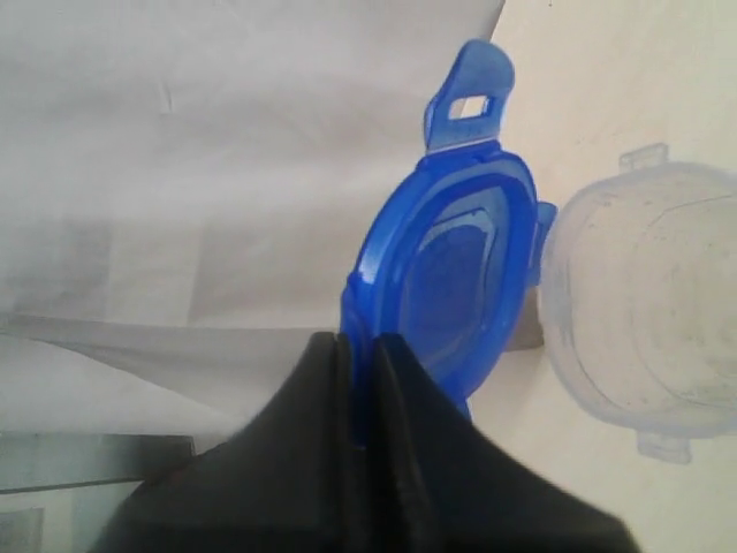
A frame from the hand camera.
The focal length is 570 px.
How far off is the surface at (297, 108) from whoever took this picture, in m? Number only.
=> 0.490
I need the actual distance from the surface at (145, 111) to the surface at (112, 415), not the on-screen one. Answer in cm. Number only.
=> 31.3
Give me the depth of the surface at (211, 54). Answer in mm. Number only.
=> 443
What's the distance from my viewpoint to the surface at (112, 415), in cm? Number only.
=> 57.4
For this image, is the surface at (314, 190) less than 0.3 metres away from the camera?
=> no
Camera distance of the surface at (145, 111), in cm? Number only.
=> 44.9
